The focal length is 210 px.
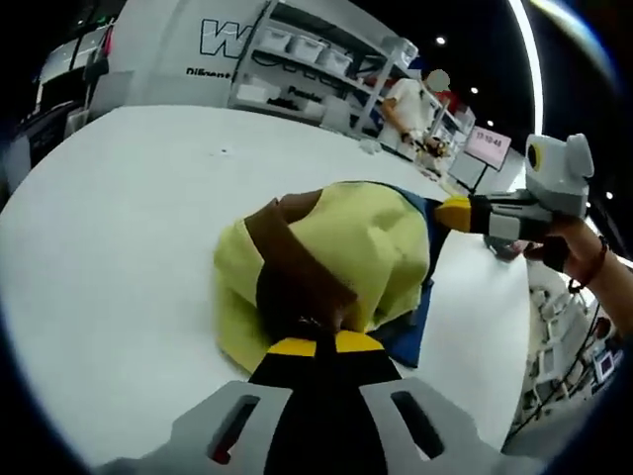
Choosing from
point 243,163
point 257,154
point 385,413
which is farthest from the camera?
point 257,154

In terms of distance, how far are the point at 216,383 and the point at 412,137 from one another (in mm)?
1512

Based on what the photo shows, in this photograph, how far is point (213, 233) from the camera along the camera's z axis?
0.175 m

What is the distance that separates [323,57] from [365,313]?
2.408 meters

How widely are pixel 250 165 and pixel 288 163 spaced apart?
0.088m

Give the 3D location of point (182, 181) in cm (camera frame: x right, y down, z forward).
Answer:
(-17.6, -7.1, 21.8)

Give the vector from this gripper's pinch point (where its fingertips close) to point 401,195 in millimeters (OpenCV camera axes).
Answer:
(59, -80, 14)

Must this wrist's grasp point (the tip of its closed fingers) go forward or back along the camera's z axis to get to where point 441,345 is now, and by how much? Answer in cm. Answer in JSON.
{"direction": "forward", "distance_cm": 4.4}

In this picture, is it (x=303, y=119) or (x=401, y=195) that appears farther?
(x=303, y=119)

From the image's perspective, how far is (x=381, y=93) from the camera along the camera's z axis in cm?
227.0

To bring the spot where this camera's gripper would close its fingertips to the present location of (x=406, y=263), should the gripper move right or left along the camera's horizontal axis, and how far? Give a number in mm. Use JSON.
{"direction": "right", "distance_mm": 54}

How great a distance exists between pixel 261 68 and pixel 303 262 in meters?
2.679

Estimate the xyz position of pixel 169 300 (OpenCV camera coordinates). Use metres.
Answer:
(-0.103, 0.042, 0.110)

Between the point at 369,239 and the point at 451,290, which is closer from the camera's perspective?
the point at 369,239

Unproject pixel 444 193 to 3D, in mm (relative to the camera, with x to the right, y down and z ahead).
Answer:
(674, -242, 991)

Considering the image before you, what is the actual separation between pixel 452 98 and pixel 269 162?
483.7cm

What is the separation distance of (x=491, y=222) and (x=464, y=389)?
163 mm

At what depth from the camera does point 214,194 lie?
22.3cm

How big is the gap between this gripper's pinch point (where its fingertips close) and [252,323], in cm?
4.3

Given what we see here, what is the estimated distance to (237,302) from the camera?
132mm

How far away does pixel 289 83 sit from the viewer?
2.079 metres

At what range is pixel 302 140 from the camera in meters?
0.606

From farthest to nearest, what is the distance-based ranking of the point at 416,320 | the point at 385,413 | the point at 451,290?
1. the point at 451,290
2. the point at 416,320
3. the point at 385,413

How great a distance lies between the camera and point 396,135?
4.132 feet

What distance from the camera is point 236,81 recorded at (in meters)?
1.341

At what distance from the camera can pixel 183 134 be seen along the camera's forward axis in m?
0.345

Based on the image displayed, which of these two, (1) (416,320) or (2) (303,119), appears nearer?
(1) (416,320)
